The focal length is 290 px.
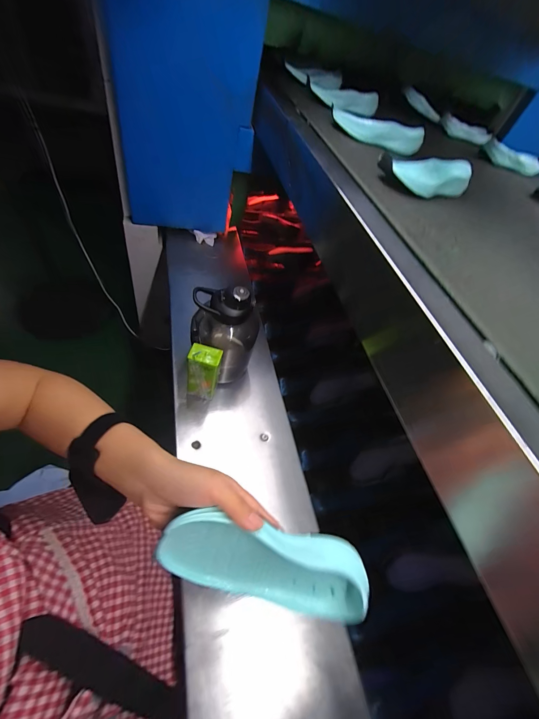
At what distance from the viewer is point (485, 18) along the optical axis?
755mm

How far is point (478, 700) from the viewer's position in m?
0.44

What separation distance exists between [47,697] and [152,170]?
1238mm

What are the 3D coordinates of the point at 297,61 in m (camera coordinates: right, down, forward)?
(0.071, -0.755, 0.744)

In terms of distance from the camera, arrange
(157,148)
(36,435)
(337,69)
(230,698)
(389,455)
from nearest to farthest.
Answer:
(36,435) < (230,698) < (389,455) < (337,69) < (157,148)

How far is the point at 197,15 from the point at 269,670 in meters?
1.07

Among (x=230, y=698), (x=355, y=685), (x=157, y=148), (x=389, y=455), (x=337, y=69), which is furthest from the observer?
(x=157, y=148)

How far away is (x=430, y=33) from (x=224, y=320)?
0.96 meters

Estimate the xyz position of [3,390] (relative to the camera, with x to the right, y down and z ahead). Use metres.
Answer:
(-0.252, 0.029, 0.279)

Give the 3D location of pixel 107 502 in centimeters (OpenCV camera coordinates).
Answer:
(-17.0, 15.0, 30.7)

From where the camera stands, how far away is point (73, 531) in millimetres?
377

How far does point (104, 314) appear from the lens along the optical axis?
201.7 centimetres

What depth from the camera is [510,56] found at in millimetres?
828

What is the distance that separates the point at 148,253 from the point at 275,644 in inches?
42.26

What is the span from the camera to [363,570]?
274 millimetres

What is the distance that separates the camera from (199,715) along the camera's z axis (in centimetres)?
36.7

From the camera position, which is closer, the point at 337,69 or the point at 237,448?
the point at 237,448

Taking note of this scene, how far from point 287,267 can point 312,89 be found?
53.5cm

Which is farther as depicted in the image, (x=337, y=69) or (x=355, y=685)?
(x=337, y=69)

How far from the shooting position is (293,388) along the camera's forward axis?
0.77 m

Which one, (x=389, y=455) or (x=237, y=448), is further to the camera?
(x=389, y=455)

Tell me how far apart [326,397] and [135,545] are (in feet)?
1.64

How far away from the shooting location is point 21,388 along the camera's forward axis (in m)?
0.29
